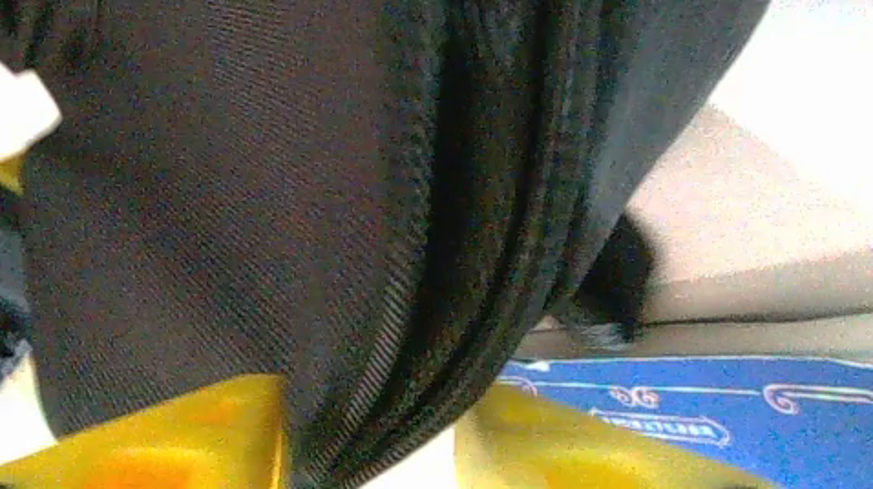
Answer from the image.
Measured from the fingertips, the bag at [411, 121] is 4.2cm away.
